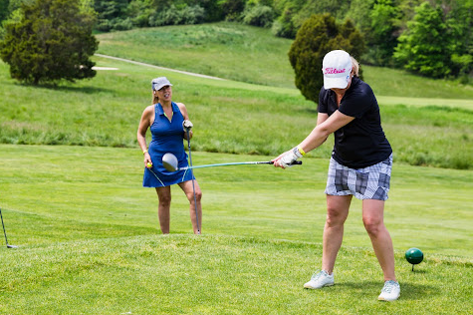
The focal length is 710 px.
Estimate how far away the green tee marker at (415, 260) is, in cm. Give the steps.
Edge pixels: (415, 247), (412, 271)
Physical size across the view ≈ 23.7 cm
Size in pixels = sqrt((415 - 412)^2 + (271 - 247)^2) = 24 px
Depth = focal length * physical size / size in pixels = 710 * 23.7 / 24 = 701.1 cm
